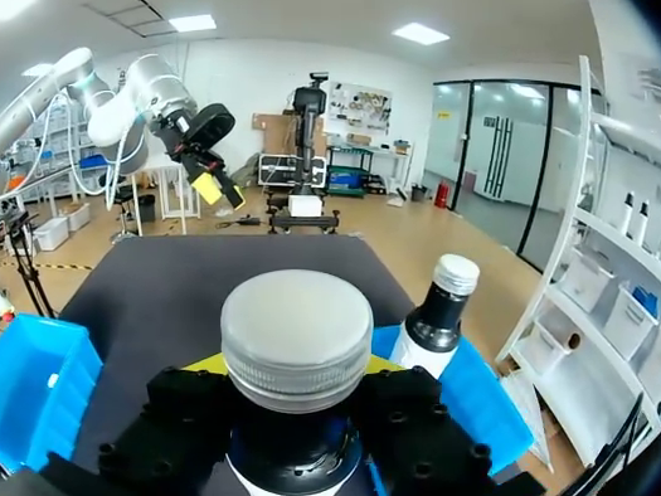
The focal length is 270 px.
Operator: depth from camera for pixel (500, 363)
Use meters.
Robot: That's 1.273 m.
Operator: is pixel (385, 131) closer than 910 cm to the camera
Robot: Yes
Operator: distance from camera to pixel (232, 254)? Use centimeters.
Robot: 57.4 cm.
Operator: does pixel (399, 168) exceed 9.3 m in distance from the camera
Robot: No
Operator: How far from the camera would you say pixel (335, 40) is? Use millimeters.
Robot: I'd estimate 3330 mm.
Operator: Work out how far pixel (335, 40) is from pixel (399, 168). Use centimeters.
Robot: roughly 253.9 cm
